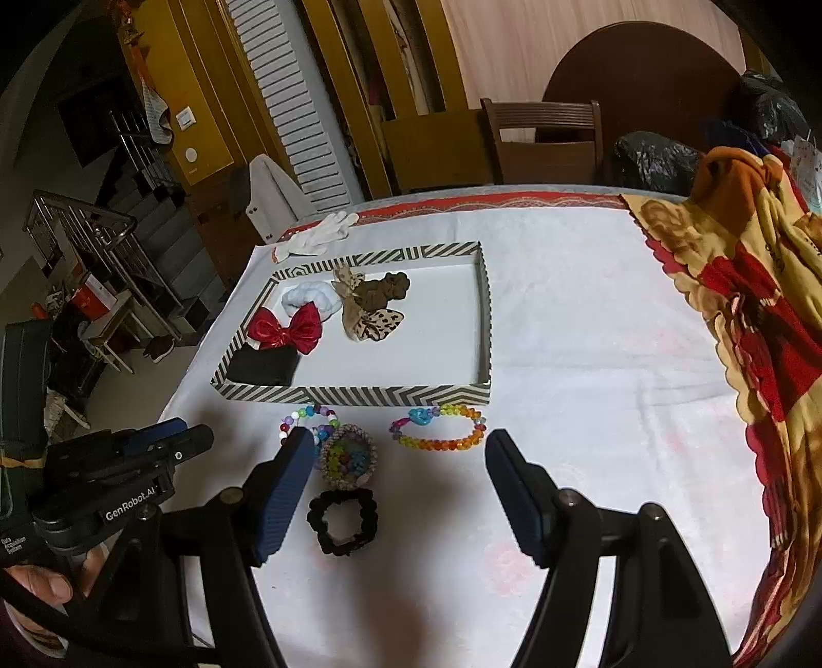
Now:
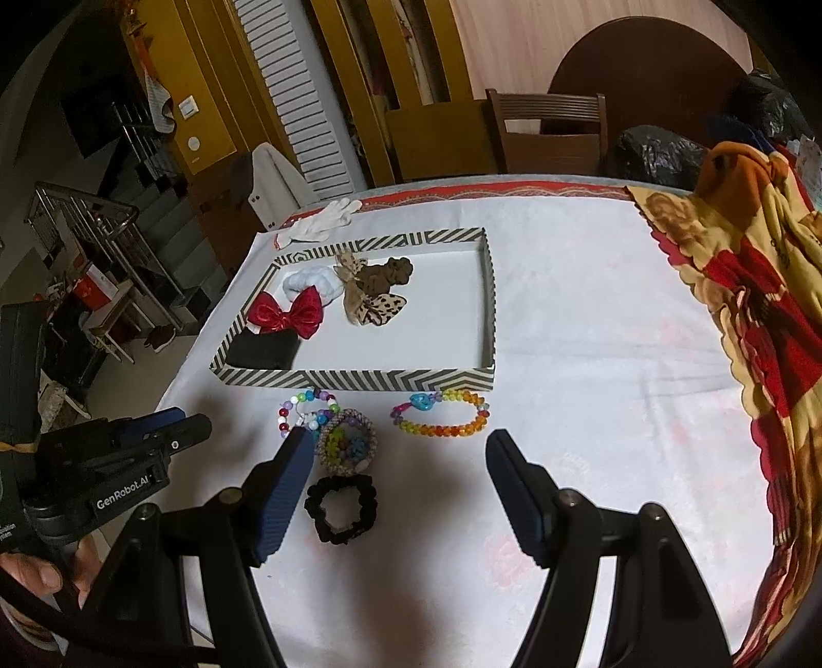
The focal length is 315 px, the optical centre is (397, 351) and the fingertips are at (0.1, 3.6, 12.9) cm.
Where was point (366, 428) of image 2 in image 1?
[366, 443]
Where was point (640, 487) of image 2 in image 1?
[638, 494]
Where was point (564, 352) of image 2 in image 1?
[561, 364]
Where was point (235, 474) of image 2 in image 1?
[237, 480]
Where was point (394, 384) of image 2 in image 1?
[393, 400]
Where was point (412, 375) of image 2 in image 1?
[410, 391]
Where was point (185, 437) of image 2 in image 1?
[188, 447]
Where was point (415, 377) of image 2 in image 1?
[413, 393]
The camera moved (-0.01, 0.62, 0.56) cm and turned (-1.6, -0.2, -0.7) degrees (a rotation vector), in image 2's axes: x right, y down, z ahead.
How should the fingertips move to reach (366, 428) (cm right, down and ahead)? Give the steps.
Same point in image 1: (366, 443)
Lens distortion: small
Corrected for the turn = (366, 443) rotated by (1.6, 0.2, 0.7) degrees = (366, 433)
Shift in y = 433 - 428 = 5 px, too small to triangulate
Depth by eye ≈ 26.6 cm
Right of the camera ≈ -2.7 cm
Down from the camera ≈ 6.7 cm
Offset = (right, down, depth) - fingertips = (-2.7, 6.7, 26.6) - (0.1, 3.6, 12.9) = (-2.8, 3.1, 13.7) cm
Between the fingers? no
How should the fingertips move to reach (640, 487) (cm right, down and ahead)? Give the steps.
Same point in image 1: (638, 494)
Lens distortion: too large to triangulate
Depth by eye ≈ 17.9 cm
Right of the camera ≈ 19.6 cm
Down from the camera ≈ 10.9 cm
Offset = (right, down, depth) - fingertips = (19.6, 10.9, 17.9) - (0.1, 3.6, 12.9) = (19.5, 7.3, 5.0) cm
Between the fingers? no
